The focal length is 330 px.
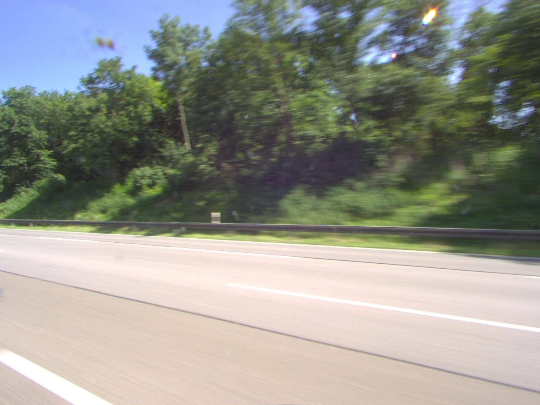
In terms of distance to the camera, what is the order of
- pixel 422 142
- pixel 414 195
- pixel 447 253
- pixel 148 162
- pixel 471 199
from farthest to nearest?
pixel 148 162
pixel 422 142
pixel 414 195
pixel 471 199
pixel 447 253

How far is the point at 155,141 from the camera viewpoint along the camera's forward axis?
131 ft

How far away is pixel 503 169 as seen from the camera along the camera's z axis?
658 inches

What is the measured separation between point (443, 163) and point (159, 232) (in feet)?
58.2

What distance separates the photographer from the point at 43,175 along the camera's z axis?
5018cm

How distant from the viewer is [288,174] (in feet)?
76.8

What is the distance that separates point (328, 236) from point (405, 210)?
4.28 metres

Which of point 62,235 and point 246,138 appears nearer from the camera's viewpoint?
point 62,235

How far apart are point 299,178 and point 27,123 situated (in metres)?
44.5

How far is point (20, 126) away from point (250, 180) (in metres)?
42.5

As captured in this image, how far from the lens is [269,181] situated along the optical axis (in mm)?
24214

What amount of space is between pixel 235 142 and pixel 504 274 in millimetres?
23165

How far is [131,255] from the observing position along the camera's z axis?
1105 centimetres

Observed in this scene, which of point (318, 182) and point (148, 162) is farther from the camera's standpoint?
point (148, 162)

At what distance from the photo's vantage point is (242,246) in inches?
537

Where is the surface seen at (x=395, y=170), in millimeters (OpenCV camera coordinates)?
(7605, -1857, 19813)

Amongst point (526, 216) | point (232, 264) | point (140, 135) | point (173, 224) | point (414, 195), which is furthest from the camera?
point (140, 135)

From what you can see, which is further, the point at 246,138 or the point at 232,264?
the point at 246,138

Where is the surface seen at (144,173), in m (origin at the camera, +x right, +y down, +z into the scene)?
(-11.82, -2.66, 32.04)

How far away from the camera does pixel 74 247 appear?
13.7m

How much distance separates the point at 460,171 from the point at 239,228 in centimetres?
1225

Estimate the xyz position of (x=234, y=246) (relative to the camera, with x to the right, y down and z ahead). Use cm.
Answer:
(-150, 176, 1398)

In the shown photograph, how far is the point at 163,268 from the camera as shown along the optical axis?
860 centimetres
